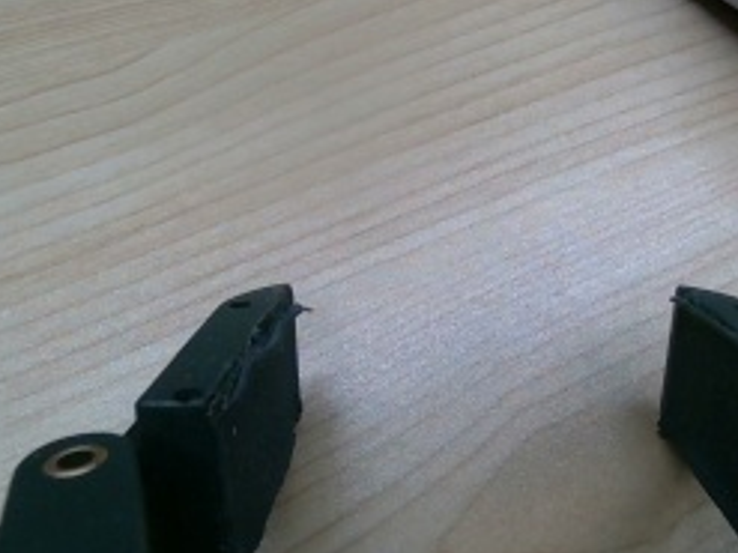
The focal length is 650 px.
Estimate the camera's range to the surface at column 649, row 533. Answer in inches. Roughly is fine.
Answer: roughly 4 inches
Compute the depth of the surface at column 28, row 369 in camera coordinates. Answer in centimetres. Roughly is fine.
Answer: roughly 12 centimetres
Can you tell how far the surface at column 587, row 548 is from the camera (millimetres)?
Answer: roughly 93 millimetres
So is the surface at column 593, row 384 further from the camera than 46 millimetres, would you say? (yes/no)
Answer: yes
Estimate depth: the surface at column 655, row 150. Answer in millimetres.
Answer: roughly 132 millimetres
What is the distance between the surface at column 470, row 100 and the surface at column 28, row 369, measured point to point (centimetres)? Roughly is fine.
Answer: roughly 10 centimetres
